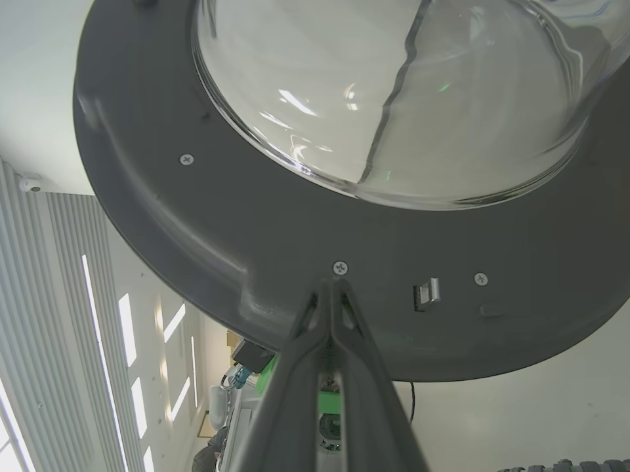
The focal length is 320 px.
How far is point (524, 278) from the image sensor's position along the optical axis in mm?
143

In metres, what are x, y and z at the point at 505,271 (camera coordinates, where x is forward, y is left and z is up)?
(0.141, -0.082, -0.015)

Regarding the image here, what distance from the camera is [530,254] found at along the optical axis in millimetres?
145

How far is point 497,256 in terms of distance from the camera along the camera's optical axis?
14.2 cm

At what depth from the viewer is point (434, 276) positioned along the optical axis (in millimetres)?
136

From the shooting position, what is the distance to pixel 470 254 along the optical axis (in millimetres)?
141

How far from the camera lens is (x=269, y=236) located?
143 mm

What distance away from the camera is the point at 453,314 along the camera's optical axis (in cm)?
13.4

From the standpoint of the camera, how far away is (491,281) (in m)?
0.14
